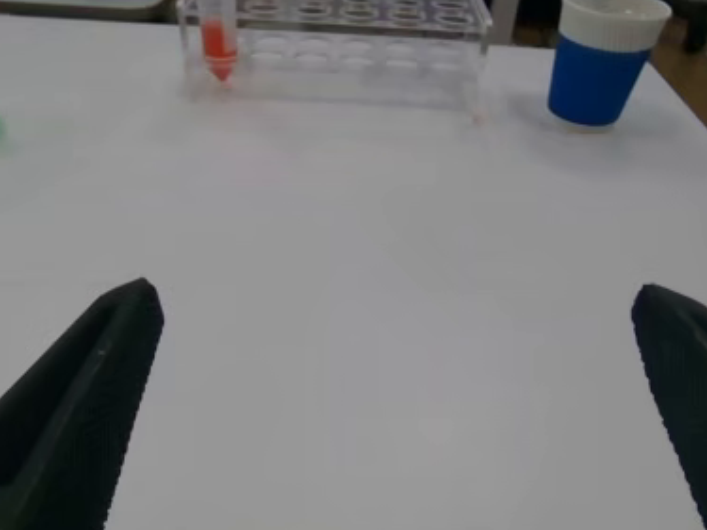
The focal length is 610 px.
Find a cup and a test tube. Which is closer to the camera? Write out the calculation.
Cup: at (613, 19), depth ~ 42.9 cm
Test tube: at (219, 36), depth ~ 47.5 cm
Compare the depths: 42.9 < 47.5
Answer: cup
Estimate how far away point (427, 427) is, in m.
0.278
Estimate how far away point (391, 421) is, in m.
0.278
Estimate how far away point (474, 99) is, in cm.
50.9
